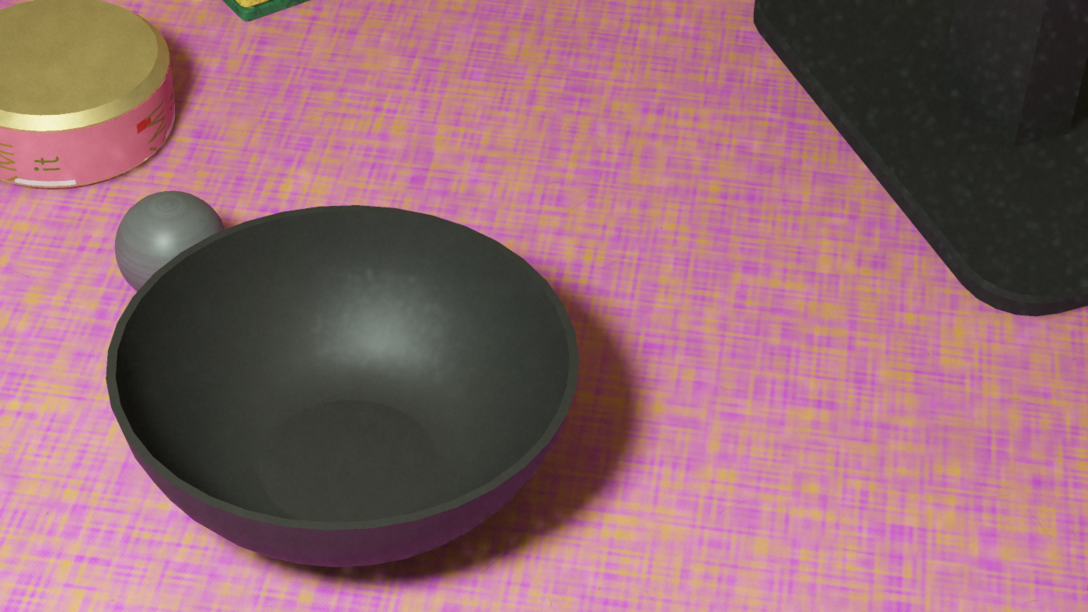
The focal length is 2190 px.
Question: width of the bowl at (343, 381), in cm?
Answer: Around 14.5 centimeters across.

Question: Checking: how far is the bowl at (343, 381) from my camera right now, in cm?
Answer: That's 74.7 centimeters.

